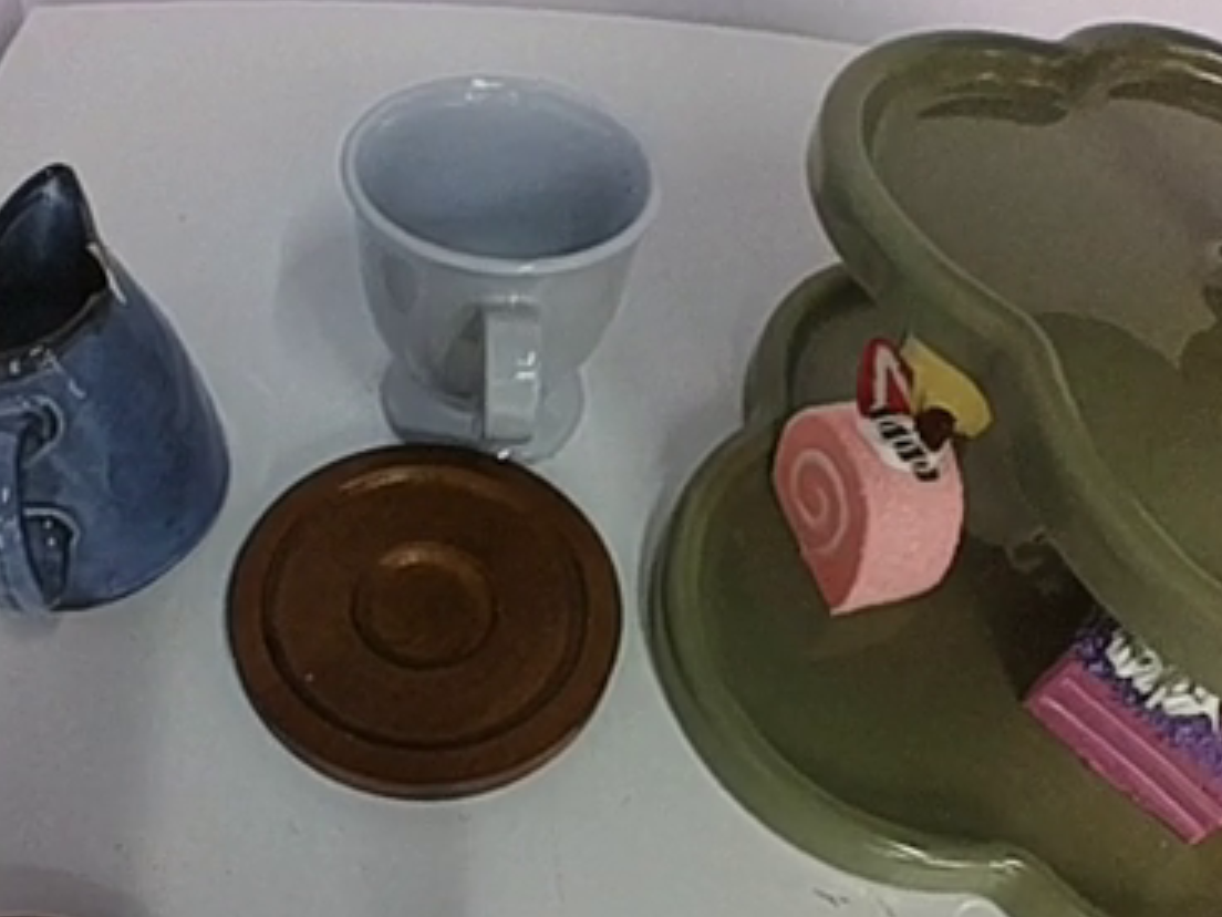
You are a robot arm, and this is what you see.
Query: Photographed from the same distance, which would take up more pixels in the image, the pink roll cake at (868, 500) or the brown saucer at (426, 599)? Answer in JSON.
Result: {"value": "the brown saucer"}
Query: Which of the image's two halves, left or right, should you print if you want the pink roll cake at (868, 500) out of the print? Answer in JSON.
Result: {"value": "left"}
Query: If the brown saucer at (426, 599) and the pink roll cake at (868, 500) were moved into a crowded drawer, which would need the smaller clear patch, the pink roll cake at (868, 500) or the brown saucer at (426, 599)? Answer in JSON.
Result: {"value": "the pink roll cake"}
